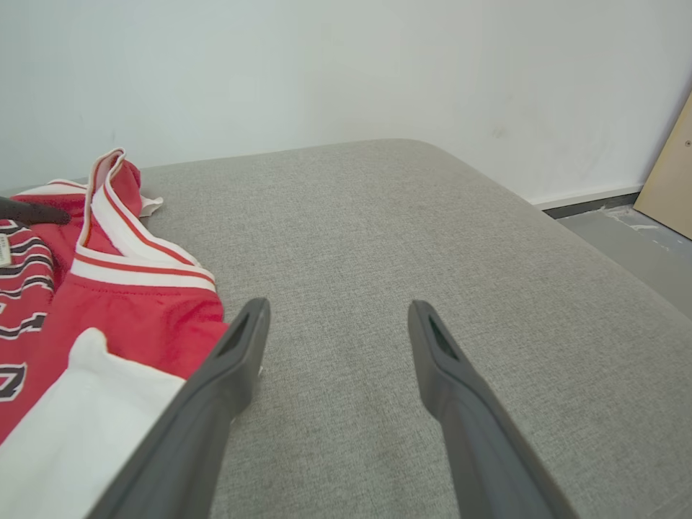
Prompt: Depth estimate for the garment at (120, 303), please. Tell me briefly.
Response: Close to 187 mm.

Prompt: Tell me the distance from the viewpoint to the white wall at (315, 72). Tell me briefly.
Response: 583 mm, roughly.

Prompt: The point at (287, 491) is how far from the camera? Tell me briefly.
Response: Somewhere near 154 mm.

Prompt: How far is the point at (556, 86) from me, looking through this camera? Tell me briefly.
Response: Maybe 741 mm.

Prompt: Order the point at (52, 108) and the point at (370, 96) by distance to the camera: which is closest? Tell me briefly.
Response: The point at (52, 108), by the look of it.

